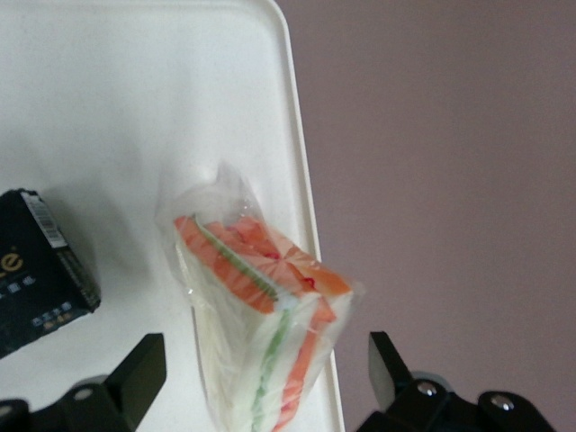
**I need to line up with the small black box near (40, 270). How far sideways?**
left 5 in

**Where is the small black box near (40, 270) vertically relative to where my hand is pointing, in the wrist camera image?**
up 1 in

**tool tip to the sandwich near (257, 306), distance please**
approximately 1 in

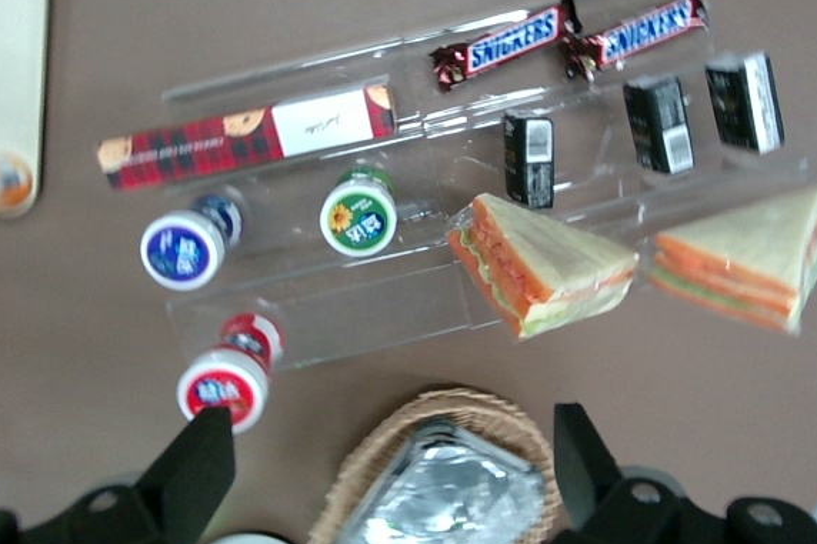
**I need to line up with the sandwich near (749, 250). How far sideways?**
right 9 in

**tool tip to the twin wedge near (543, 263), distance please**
approximately 8 in

